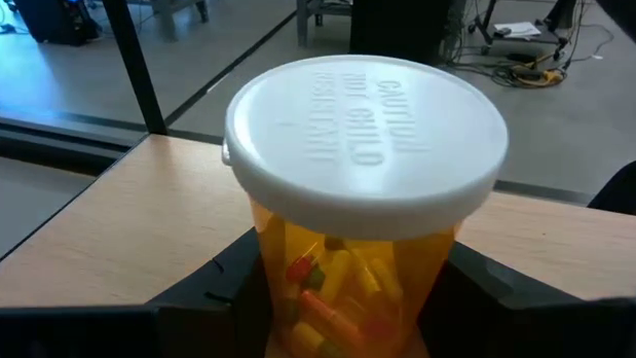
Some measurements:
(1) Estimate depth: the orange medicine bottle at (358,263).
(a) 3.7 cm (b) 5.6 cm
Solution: (b)
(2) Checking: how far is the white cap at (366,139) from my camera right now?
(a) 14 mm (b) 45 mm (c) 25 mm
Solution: (b)
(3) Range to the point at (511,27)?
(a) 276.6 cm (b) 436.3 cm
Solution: (a)
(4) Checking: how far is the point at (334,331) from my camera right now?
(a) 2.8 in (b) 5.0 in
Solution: (a)
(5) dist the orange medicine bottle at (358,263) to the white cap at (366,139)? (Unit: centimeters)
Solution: 2.2 cm
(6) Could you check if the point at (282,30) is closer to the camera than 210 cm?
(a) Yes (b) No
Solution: (b)
